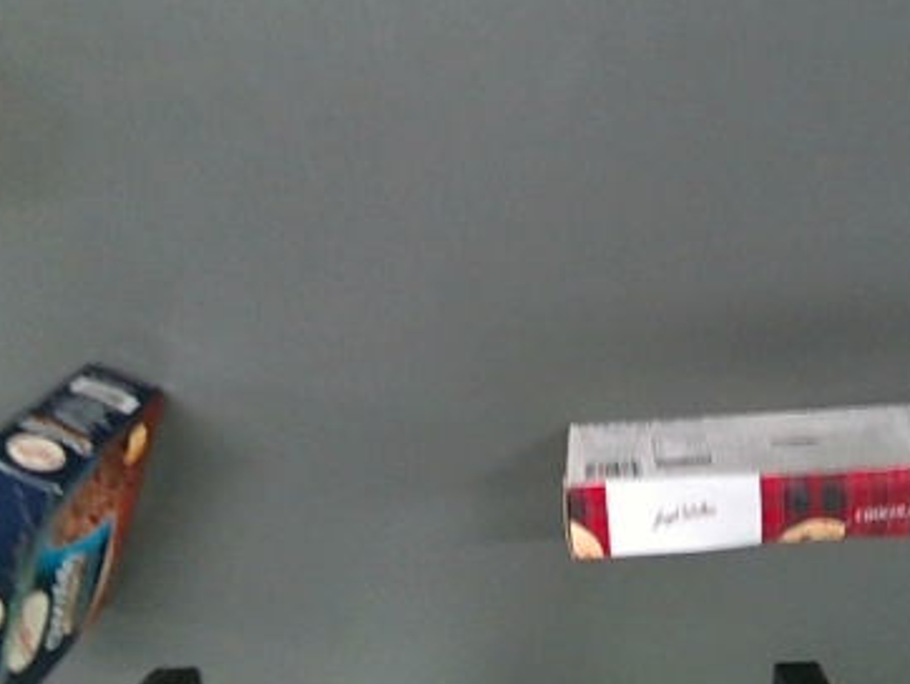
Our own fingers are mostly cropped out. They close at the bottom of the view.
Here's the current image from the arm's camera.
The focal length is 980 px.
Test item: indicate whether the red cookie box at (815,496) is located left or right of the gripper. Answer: Right.
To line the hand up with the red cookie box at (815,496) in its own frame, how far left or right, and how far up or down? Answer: Right 13.9 cm and down 6.4 cm.
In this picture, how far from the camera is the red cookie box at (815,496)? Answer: 46.3 cm.
